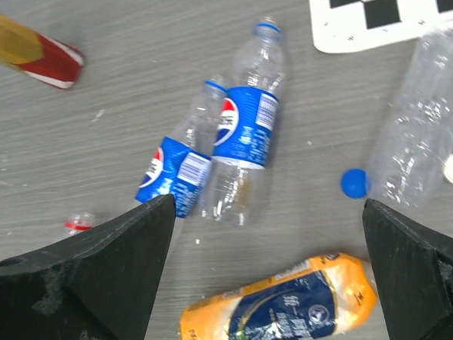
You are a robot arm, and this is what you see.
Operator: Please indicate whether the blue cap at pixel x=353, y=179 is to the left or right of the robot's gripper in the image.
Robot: right
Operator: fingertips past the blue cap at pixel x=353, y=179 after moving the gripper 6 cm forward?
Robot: no
